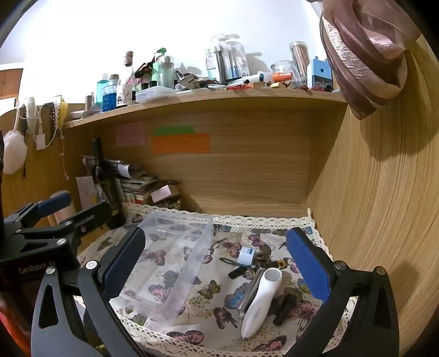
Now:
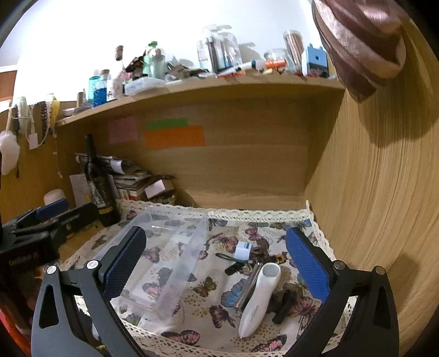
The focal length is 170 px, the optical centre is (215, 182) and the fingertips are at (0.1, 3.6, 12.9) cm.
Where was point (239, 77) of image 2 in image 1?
[247, 90]
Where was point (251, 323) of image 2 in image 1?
[253, 324]
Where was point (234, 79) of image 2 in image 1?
[243, 92]
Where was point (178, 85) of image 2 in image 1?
[188, 95]
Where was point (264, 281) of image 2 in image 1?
[266, 284]
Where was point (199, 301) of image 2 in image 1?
[203, 303]
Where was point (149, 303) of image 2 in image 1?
[154, 304]
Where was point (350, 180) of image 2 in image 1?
[350, 190]
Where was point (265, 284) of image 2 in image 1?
[267, 288]
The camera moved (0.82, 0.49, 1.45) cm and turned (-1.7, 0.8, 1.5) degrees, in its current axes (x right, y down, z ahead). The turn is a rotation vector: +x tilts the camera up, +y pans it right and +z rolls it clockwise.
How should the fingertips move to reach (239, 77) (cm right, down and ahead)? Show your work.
Match in image 1: (247, 90)
Lens distortion: too large to triangulate
Depth ~ 23.3 cm
Right of the camera ~ 3.9 cm
Down from the camera ~ -16.7 cm
From the fingertips = (right, down, depth) - fingertips = (3.9, -16.7, 23.3) - (0.1, 3.6, 12.9) = (3.8, -20.3, 10.4) cm
Between the fingers? no
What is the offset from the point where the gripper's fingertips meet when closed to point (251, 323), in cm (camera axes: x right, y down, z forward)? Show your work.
Match in image 1: (253, 324)
Lens distortion: too large to triangulate
Depth ~ 17.4 cm
Right of the camera ~ 5.2 cm
Down from the camera ~ 20.1 cm
From the fingertips = (right, down, depth) - fingertips = (5.2, 20.1, 17.4) - (0.1, 3.6, 12.9) = (5.1, 16.5, 4.5) cm
Between the fingers? no
